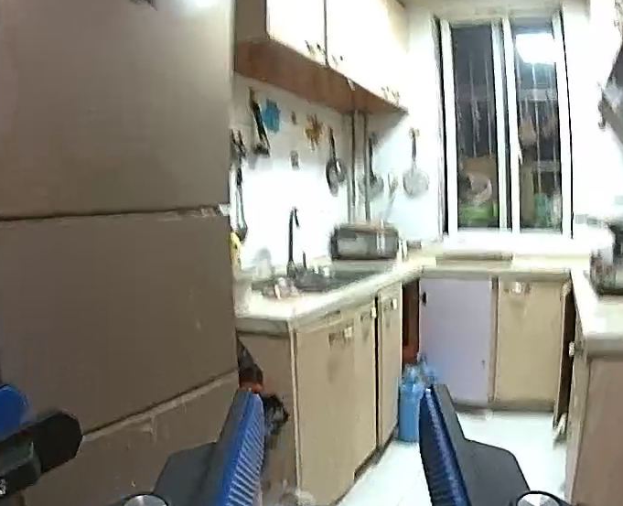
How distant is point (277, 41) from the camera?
1799 mm

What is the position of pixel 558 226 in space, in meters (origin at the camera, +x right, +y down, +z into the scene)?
(1.456, -0.158, 3.108)

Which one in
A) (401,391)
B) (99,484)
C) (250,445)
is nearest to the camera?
(250,445)

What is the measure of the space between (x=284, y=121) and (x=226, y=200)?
63.50 inches

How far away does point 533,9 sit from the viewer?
2.963m

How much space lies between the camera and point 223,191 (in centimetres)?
114.6

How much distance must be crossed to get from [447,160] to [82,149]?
110.24 inches

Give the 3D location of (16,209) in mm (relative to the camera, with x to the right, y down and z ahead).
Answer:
(-422, -62, 727)

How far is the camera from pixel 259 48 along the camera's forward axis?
187.2 centimetres

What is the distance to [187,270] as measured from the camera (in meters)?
1.050

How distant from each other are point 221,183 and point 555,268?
2017mm

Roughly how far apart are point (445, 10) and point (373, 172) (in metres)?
1.118

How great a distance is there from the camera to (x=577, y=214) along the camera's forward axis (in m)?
2.988

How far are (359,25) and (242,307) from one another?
1485mm

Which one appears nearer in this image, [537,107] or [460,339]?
[460,339]

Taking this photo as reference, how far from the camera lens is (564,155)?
3047 mm

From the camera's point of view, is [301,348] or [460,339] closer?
[301,348]

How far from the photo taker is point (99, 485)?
83.6cm

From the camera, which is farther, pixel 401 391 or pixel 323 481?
pixel 401 391

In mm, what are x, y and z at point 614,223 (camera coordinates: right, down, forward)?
(1058, -103, 1773)

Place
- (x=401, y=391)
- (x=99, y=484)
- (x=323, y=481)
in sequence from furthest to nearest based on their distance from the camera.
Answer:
(x=401, y=391) → (x=323, y=481) → (x=99, y=484)

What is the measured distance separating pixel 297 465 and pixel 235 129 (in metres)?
1.371

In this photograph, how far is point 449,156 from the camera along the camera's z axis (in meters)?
3.334
